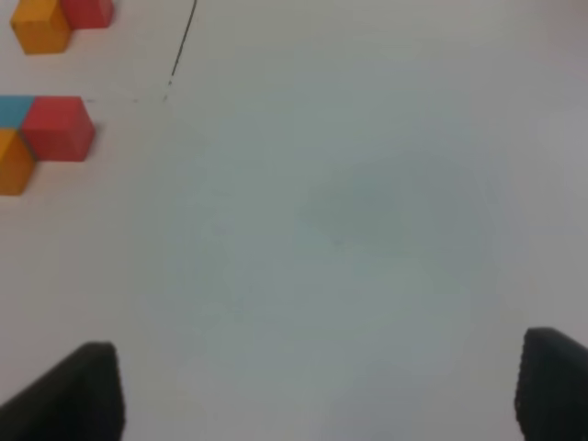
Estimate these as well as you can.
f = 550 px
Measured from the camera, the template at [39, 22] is 50 centimetres away.
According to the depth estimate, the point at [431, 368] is 34 centimetres from the camera.
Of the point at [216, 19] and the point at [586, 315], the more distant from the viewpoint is the point at [216, 19].
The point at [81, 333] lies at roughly 36 centimetres from the camera.
